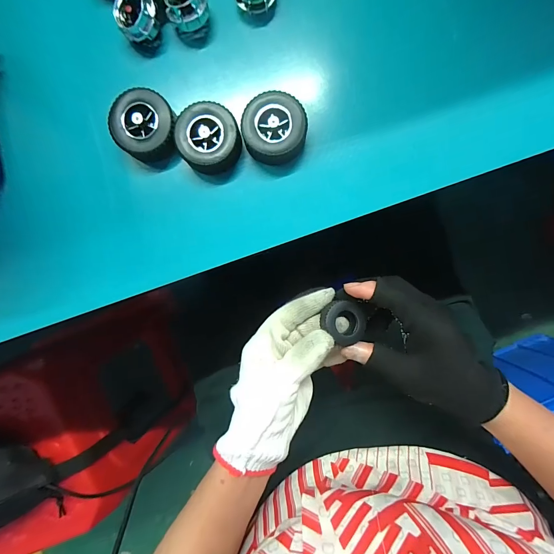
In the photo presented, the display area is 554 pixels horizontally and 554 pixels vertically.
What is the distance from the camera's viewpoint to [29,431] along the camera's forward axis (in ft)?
1.501

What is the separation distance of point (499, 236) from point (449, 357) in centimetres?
92.5

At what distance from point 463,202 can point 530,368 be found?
503mm

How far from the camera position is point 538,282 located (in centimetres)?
90.6

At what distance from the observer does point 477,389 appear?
22.7 centimetres

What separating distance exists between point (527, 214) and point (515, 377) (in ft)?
1.519

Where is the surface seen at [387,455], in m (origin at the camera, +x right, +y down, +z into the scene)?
(0.100, 0.161, 0.280)

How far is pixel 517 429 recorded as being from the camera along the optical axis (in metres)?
0.232

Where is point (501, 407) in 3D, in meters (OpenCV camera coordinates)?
(0.167, 0.097, 0.230)

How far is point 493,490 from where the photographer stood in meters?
0.270

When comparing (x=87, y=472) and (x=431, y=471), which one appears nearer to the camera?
(x=431, y=471)

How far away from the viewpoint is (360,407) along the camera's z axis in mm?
324

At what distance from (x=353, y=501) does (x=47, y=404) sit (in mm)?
486

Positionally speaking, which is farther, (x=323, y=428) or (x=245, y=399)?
(x=323, y=428)

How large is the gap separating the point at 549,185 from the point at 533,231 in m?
0.128

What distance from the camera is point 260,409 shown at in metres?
0.245

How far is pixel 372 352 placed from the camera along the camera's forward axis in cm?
25.1

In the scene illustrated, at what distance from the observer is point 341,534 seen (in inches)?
7.92

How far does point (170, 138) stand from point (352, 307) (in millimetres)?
184

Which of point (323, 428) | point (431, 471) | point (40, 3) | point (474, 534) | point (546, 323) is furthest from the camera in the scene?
point (546, 323)

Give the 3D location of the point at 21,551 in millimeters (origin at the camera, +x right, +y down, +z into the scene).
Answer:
(-394, 424, 477)

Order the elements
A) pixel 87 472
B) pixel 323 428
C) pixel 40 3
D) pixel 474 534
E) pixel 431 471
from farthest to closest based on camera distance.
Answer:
1. pixel 87 472
2. pixel 323 428
3. pixel 431 471
4. pixel 40 3
5. pixel 474 534

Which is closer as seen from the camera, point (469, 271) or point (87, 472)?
point (87, 472)
